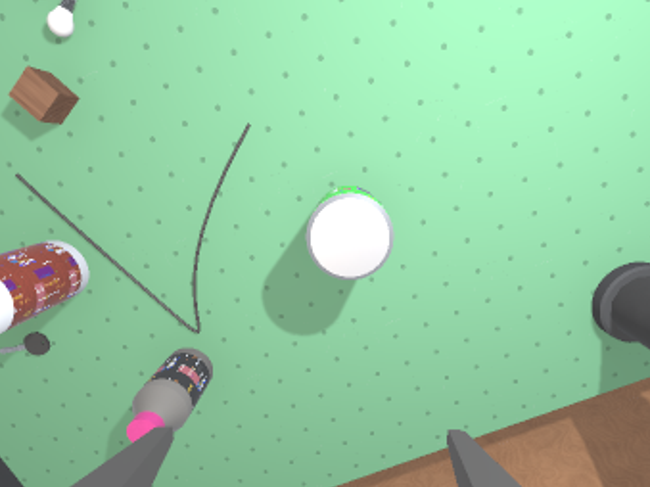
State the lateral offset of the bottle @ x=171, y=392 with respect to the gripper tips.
16.6 cm left
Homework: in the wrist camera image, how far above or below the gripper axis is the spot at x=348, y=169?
4.0 cm up
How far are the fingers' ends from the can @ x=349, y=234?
26.6 cm
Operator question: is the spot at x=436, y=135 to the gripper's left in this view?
no
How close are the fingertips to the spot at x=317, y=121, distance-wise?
38.9 cm
